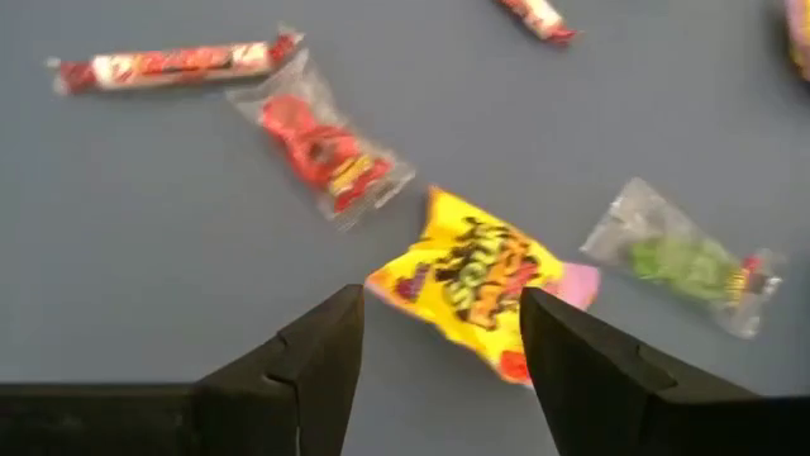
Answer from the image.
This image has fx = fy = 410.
[request] If the image were mirrored left-to-right, which side would the yellow packet at (460,276) be on relative to the candy at (130,70), right or left?
Options: left | right
[reply] left
[request] Shove the yellow packet at (460,276) toward the candy at (130,70): does it go left or right in this picture?
Options: right | left
[reply] left
